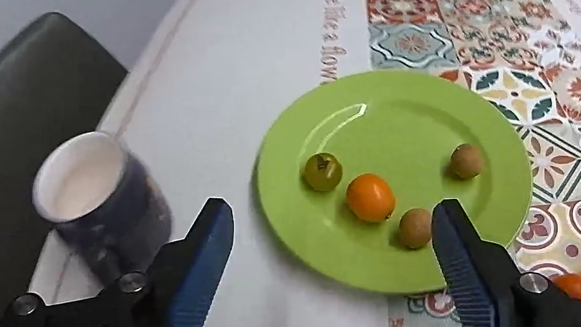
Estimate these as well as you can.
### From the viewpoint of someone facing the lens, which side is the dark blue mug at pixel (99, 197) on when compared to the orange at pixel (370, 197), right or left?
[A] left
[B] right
B

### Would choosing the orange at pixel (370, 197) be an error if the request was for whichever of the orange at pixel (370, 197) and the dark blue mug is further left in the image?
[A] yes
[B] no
A

